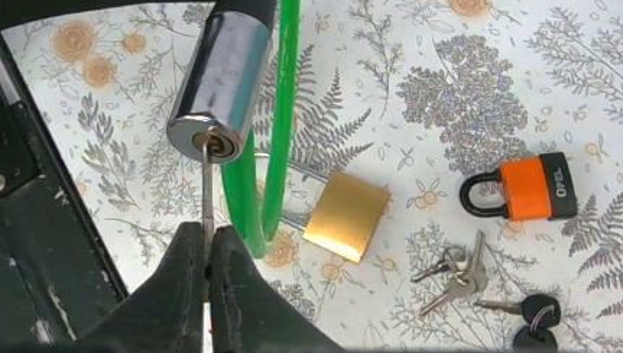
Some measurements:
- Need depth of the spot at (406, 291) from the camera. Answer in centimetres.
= 46.2
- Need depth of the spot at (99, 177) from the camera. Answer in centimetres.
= 48.9
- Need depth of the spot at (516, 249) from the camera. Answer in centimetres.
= 46.7
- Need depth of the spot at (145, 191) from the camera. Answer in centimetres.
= 48.5
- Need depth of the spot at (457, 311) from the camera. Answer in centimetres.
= 45.8
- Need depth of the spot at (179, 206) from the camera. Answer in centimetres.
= 48.1
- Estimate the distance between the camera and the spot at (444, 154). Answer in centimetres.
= 48.7
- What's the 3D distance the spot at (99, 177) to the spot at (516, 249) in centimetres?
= 31.9
